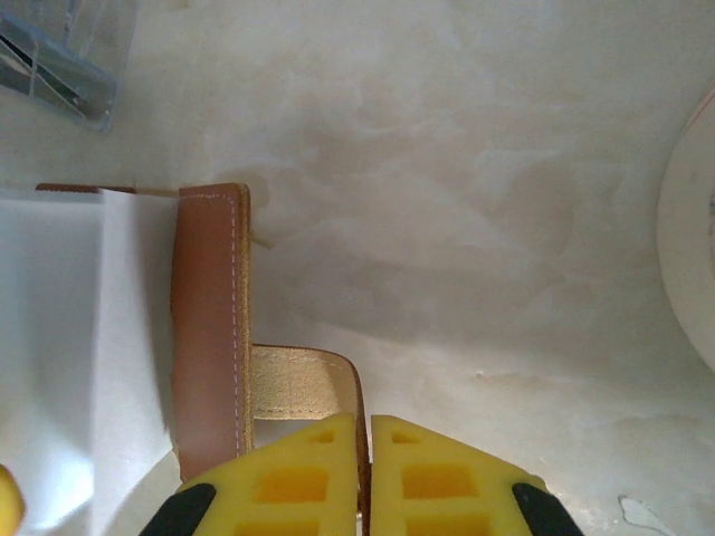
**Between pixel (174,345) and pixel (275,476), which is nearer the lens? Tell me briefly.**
pixel (275,476)

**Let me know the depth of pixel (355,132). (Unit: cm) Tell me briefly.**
The camera is 14.0 cm from pixel (355,132).

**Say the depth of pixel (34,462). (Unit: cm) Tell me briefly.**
That's 11.8 cm.

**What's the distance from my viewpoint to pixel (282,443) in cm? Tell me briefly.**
7.6 cm.

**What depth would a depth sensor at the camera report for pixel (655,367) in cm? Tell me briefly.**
Looks like 11.5 cm.

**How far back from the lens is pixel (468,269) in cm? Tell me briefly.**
Around 13.1 cm.

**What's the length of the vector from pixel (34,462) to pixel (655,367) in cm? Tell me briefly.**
About 16.9 cm, straight-line.

